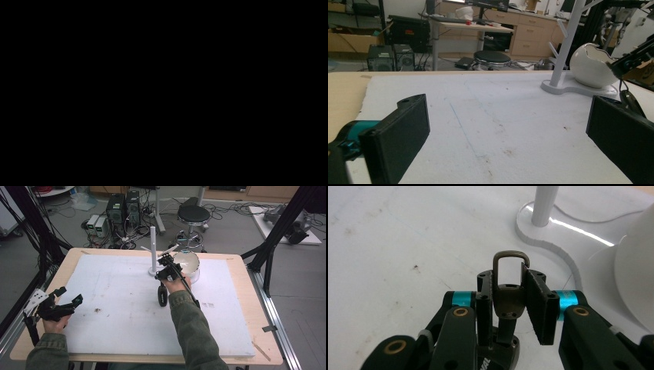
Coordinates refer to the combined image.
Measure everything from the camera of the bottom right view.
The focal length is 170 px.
Measured from the camera, pixel (420, 204) sits behind pixel (527, 248) by 3.8 cm.
For pixel (645, 298) versus pixel (453, 198), closer to the camera is pixel (645, 298).
The range from the camera to pixel (446, 267) is 21.6 cm.
From where the picture was taken, pixel (417, 282) is about 21.5 cm away.
